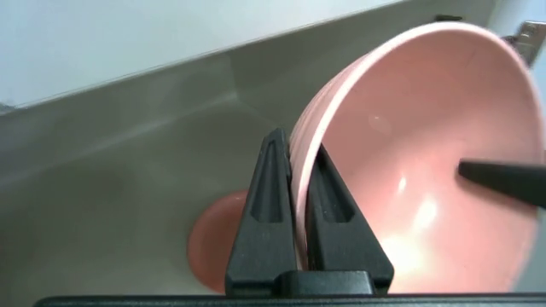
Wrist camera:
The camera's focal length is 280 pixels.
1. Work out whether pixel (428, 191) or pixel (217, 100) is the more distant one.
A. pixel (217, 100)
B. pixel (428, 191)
A
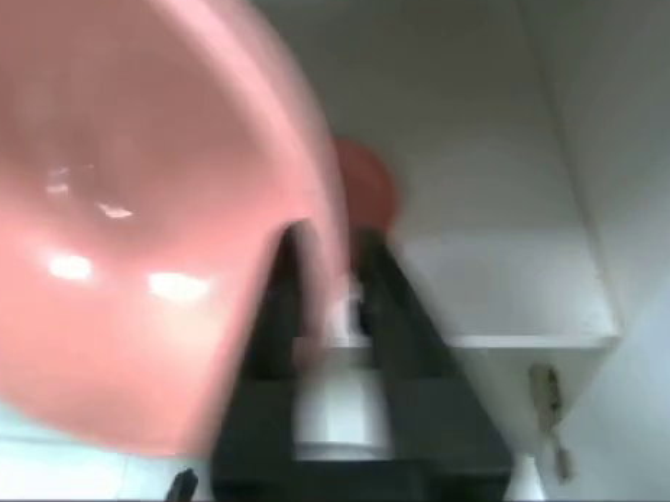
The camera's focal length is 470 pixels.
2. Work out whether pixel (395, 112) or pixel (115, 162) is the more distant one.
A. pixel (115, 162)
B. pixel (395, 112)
B
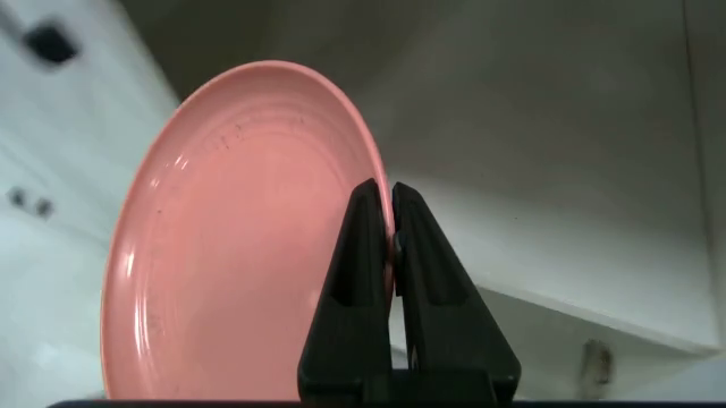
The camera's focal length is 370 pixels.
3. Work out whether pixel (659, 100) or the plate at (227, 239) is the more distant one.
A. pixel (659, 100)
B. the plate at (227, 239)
A
